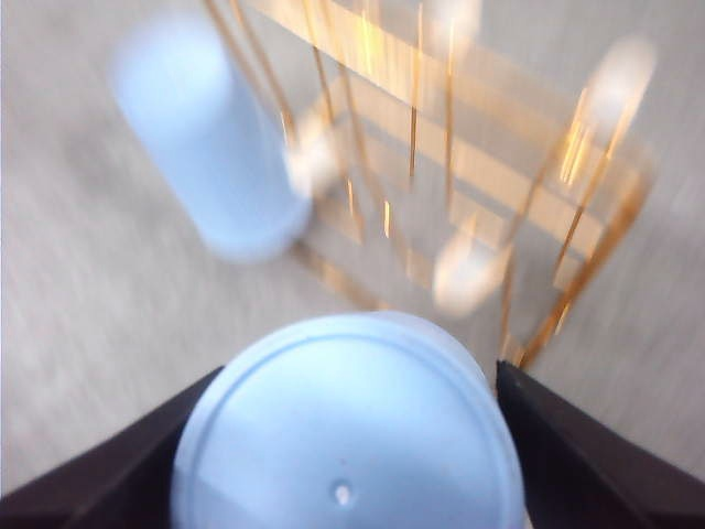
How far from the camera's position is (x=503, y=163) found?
0.36m

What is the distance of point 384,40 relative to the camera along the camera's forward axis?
40.9cm

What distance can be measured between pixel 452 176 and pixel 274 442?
0.30 m

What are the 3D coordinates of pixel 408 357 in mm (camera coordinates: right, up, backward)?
(8, -16, -83)

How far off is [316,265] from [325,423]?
0.891 ft

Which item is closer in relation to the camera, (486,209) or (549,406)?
(549,406)

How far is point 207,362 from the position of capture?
13.38 inches

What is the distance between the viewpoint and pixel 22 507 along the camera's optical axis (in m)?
0.07

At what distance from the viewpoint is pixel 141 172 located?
15.76 inches

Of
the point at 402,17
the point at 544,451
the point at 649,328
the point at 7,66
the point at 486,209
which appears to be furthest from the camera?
the point at 7,66

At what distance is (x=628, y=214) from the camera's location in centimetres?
33.0

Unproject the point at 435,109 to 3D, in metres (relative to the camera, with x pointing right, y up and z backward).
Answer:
(0.056, 0.117, -0.381)

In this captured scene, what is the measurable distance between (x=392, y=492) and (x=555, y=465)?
0.090 feet

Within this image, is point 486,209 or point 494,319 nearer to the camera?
point 494,319

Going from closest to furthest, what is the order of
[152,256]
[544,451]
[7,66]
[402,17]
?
[544,451], [152,256], [402,17], [7,66]

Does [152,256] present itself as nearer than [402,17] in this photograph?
Yes

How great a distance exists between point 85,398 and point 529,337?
299 mm

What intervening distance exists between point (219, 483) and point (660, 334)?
11.78 inches

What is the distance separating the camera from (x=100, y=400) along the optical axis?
1.119 feet

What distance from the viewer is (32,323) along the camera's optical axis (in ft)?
1.21

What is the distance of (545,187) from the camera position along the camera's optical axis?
34.6cm

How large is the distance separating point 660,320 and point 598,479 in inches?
10.80

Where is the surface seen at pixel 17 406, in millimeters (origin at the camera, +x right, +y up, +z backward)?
(-241, -100, -349)
